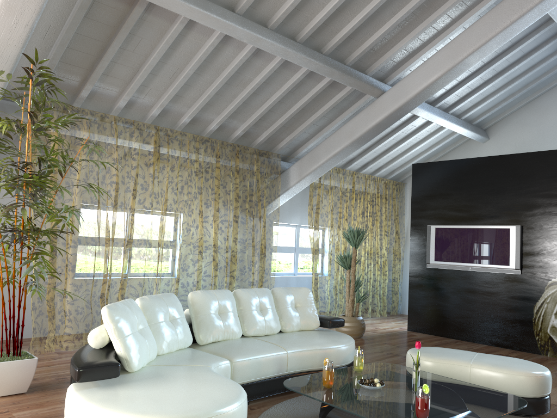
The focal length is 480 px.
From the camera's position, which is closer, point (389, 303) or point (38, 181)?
point (38, 181)

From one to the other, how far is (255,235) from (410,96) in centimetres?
661

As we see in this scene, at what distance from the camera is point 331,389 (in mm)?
3069

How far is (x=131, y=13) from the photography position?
14.3ft

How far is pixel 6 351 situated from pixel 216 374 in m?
1.82

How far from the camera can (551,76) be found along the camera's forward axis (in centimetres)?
757

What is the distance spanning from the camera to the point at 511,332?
6344 mm

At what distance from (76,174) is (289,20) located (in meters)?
7.08

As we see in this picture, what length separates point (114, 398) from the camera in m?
2.48

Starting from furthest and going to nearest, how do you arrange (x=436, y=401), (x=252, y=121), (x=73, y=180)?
(x=73, y=180), (x=252, y=121), (x=436, y=401)

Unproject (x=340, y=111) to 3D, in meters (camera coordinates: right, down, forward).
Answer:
(0.88, -1.39, 6.85)

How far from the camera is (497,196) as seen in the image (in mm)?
6636

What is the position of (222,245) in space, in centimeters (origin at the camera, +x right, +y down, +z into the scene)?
(-134, 86, 1145)

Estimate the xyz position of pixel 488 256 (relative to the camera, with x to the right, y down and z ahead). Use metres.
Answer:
(2.88, 0.65, 6.60)

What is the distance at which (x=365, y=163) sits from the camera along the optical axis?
861 centimetres

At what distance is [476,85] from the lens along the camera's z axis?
7195mm

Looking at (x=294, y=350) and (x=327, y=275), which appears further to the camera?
(x=327, y=275)

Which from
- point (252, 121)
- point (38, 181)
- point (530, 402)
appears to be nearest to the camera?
point (38, 181)

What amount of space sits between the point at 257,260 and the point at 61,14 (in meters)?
8.13

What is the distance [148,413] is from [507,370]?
2.76 m

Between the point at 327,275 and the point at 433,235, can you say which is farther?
the point at 327,275

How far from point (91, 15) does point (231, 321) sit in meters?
2.99

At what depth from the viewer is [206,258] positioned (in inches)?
440
